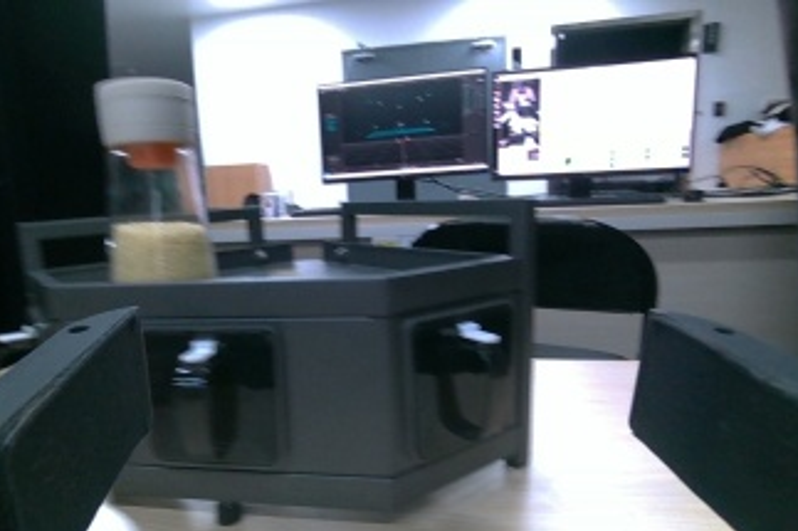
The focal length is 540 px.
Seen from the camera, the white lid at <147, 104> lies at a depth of 31.9 centimeters.
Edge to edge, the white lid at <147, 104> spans 5.7 centimeters.
